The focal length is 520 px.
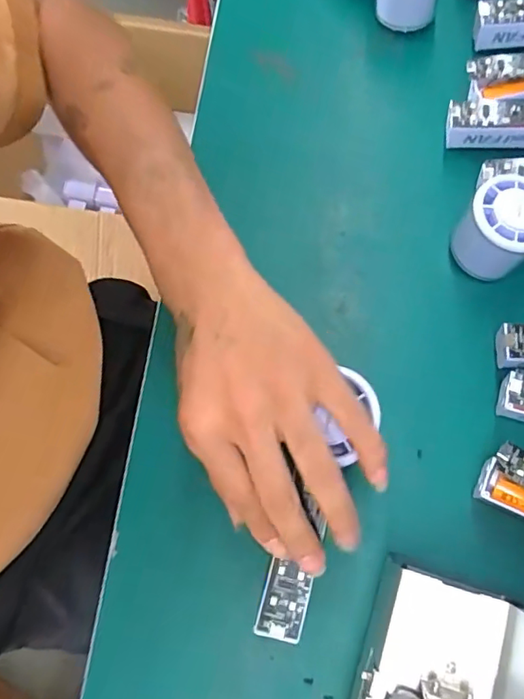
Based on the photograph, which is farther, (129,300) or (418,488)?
(129,300)

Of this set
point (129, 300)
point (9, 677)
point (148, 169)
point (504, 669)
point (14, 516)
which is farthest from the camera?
point (9, 677)

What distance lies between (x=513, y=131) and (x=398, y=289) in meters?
0.155

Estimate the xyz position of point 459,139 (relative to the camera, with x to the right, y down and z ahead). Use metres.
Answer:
(0.160, -0.167, 0.382)

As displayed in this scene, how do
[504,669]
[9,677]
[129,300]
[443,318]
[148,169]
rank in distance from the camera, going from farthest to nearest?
[9,677]
[129,300]
[443,318]
[148,169]
[504,669]

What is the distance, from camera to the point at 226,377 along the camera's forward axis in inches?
10.42

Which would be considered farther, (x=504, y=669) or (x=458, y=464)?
(x=458, y=464)

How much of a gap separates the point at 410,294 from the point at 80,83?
0.821ft

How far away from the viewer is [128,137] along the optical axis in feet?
1.049

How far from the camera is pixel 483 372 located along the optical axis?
0.346 m

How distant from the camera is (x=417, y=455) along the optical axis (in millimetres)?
335

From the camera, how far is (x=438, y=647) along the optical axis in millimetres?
240

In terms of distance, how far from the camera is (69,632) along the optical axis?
1.536 feet

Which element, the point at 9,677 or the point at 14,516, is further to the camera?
the point at 9,677

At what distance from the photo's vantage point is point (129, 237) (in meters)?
0.832

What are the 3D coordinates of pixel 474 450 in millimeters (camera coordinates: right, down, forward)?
(146, 69, 331)

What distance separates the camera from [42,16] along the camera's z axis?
1.040ft

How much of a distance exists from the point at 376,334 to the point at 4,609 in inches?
13.98

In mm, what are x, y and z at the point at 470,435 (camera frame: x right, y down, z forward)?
(145, 59, 334)

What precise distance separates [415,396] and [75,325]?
28.9 centimetres

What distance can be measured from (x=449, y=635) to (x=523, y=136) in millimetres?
349

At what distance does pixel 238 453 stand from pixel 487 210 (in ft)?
0.725

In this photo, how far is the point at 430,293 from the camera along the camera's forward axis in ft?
1.204
